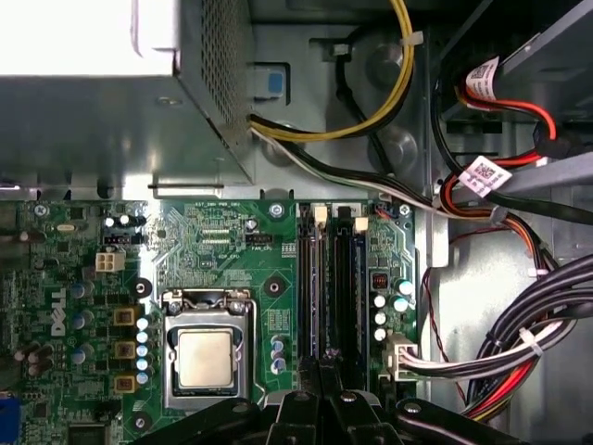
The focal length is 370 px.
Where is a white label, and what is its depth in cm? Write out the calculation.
Pixel: (480, 79)
Edges: (467, 76), (493, 78)
Size in the image = √((493 - 467)² + (78 - 76)²) = 26 px
Real size ≈ 1.1 cm
Depth = focal length · real size / size in the image = 370 · 1.1 / 26 = 15.7 cm
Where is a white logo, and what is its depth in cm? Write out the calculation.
Pixel: (58, 297)
Edges: (58, 292), (58, 336)
Size in the image = 336 - 292 = 44 px
Real size ≈ 2.4 cm
Depth = focal length · real size / size in the image = 370 · 2.4 / 44 = 20.2 cm
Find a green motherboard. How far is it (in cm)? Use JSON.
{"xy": [146, 312], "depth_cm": 20.4}
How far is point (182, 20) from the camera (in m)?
0.069
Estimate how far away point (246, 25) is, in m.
0.179
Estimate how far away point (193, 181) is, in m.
0.199
